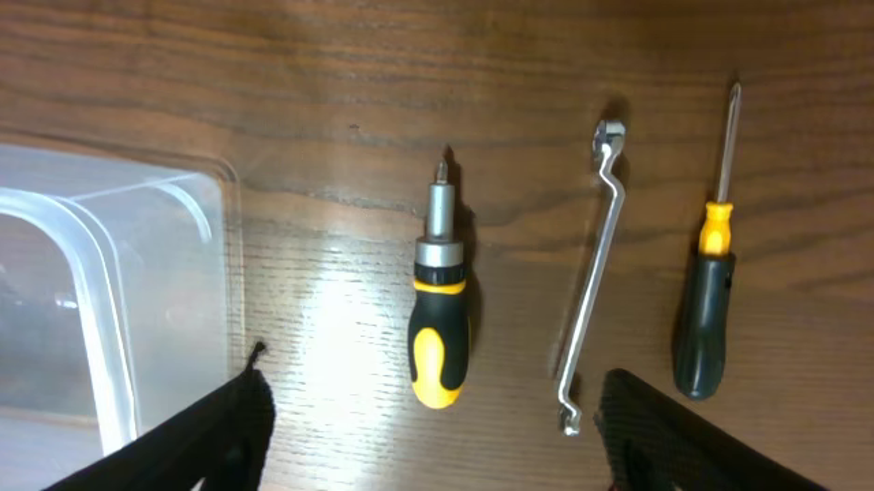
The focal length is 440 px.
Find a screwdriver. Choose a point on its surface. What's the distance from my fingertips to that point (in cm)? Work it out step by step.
Where the fingertips would meet: at (432, 406), depth ≈ 9.5 cm
Screwdriver: at (439, 333), depth ≈ 20.3 cm
Ahead = object depth − fingertip depth = 20.3 − 9.5 = 10.8 cm
Right of the fingertips ≈ 0.3 cm
Down from the fingertips ≈ 0.6 cm
Distance = √(ahead² + right² + down²) = √(10.8² + 0.3² + 0.6²) = 10.8 cm
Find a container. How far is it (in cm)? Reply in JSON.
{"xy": [83, 291], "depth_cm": 12.3}
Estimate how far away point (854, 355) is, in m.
0.230
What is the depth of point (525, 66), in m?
0.192
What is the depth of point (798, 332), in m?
0.227
